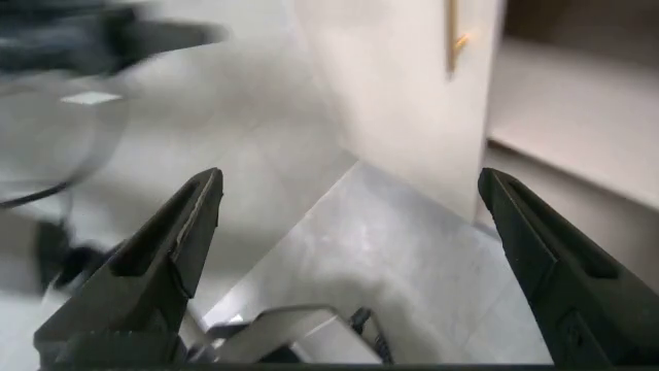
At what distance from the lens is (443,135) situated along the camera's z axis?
50.7 centimetres

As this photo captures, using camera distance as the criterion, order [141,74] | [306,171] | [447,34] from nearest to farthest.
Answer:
[447,34]
[141,74]
[306,171]

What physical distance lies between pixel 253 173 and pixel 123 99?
0.32 m

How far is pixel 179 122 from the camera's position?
2.079ft

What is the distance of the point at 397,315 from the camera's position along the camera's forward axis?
2.788 ft

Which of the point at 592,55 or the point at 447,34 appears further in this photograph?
the point at 592,55

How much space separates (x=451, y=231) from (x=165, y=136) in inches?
28.20

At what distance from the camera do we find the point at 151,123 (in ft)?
1.98

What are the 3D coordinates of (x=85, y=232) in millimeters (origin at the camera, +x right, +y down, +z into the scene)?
(-470, 90, 646)

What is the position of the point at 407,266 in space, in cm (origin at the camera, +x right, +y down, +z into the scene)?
(20.9, 21.5, 90.1)

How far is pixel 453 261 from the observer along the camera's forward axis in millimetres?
858

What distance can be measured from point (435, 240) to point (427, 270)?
82mm

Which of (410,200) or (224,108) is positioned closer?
(224,108)

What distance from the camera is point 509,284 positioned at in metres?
0.78

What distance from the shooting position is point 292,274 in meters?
1.02

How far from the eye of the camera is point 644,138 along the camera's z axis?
0.47 metres

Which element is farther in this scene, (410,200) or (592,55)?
(410,200)

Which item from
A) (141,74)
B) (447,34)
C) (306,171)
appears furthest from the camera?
(306,171)

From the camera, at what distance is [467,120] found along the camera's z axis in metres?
0.44

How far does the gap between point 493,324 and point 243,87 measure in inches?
29.59

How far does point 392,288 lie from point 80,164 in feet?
2.44

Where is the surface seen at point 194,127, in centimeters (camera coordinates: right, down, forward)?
(-26.3, -11.4, 65.6)

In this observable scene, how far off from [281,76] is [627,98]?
0.60 meters
